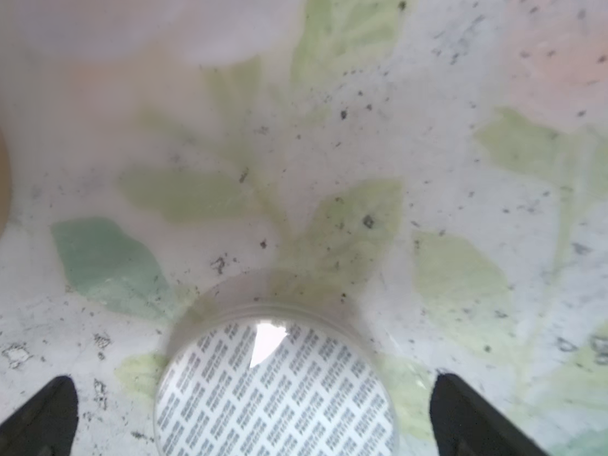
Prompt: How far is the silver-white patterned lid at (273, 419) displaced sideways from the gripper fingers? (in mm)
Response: Right: 5 millimetres

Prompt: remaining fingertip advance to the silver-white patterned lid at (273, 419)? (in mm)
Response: 18 millimetres

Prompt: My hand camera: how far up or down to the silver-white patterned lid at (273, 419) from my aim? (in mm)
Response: Down: 35 millimetres

